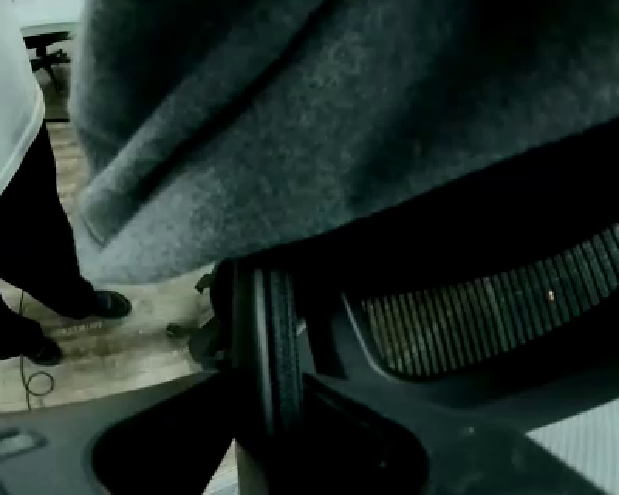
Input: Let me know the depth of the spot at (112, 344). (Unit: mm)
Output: The spot at (112, 344) sits about 757 millimetres away.
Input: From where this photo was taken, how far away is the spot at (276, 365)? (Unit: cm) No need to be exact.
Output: It's about 8 centimetres away.
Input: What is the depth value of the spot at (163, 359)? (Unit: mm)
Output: Approximately 867 millimetres.
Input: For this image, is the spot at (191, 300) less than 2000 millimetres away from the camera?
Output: yes
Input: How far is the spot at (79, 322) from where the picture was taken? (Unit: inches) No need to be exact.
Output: Depth: 28 inches.
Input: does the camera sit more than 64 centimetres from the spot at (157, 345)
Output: yes
